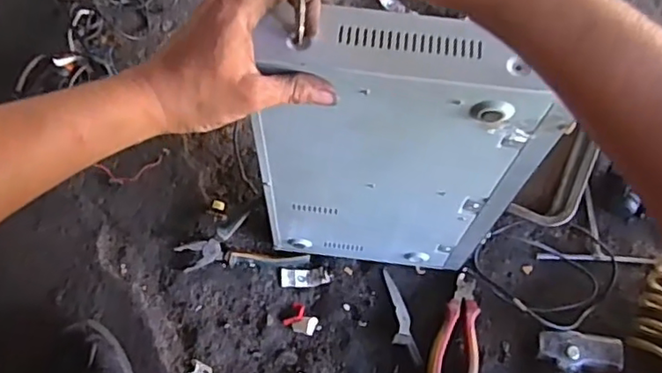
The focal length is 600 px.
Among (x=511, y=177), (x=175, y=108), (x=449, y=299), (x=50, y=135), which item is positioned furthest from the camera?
(x=449, y=299)

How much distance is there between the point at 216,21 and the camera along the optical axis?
1.318 feet

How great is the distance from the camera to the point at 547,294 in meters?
0.799

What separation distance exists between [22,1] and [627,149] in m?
0.916

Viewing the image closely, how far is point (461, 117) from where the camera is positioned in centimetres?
46.8

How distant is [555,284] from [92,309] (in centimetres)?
61.2

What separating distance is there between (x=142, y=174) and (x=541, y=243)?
0.564 meters

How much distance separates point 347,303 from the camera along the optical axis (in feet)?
2.635

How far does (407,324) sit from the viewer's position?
77.9cm

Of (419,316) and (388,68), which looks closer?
(388,68)

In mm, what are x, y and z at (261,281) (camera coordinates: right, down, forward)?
(-95, 129, 808)

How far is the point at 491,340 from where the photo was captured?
77.8cm

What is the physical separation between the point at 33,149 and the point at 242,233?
498 millimetres

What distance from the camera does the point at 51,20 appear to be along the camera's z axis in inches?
35.48

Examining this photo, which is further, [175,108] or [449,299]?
[449,299]

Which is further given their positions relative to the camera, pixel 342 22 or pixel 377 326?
pixel 377 326

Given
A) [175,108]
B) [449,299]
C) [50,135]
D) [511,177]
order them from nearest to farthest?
1. [50,135]
2. [175,108]
3. [511,177]
4. [449,299]

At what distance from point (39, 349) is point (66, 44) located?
43.4cm

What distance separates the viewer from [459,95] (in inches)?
17.48

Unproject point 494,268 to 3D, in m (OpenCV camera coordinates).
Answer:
(0.225, 0.114, 0.822)

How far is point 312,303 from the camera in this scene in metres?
0.807

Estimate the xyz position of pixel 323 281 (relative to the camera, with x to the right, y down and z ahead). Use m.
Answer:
(-0.010, 0.131, 0.818)

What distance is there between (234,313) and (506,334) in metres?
0.361
